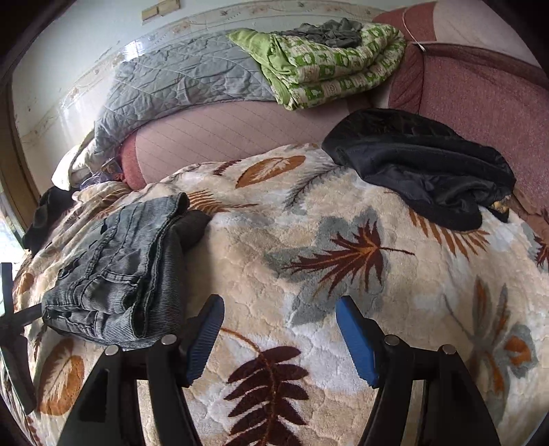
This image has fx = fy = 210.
- pixel of the leaf-print blanket: (309,240)
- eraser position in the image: No eraser in view.
